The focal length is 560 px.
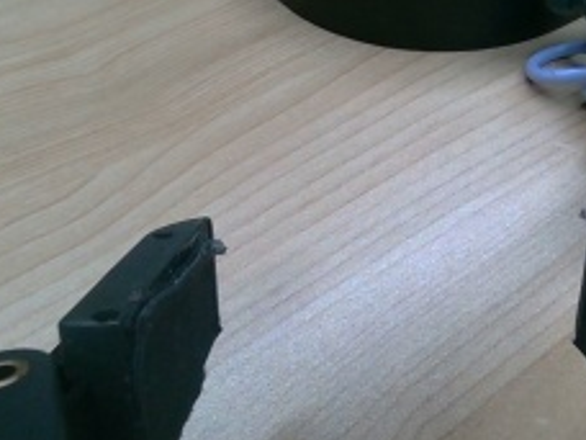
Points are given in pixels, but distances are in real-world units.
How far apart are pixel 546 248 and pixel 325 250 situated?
0.194 feet

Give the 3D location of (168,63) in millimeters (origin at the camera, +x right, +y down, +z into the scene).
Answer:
(-44, -56, 204)

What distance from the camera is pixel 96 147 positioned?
0.598ft

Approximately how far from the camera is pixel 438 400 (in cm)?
12.4

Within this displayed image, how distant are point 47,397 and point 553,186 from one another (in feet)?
0.461

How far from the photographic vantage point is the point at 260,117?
18.3cm

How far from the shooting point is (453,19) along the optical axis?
7.24 inches

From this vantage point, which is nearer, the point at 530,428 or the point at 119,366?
the point at 119,366

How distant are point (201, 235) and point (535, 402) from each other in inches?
3.29

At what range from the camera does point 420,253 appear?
0.481 ft

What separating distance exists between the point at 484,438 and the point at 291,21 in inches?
6.32

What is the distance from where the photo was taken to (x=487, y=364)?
0.416 ft

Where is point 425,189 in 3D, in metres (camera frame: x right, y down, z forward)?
(0.039, -0.009, 0.159)

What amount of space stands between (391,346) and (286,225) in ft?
0.149

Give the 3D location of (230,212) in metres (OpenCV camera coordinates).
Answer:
(-0.017, -0.002, 0.162)

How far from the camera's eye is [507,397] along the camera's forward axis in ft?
0.400

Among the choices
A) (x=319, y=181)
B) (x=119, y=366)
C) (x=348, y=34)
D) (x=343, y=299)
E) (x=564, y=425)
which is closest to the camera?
(x=119, y=366)

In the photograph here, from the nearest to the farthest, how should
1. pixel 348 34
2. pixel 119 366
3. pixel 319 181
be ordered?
pixel 119 366 < pixel 319 181 < pixel 348 34

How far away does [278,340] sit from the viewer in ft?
0.448

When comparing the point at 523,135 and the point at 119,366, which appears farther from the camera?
the point at 523,135

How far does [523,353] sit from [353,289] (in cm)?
4.4

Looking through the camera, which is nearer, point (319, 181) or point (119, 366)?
point (119, 366)

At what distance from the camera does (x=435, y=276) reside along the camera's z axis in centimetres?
14.2
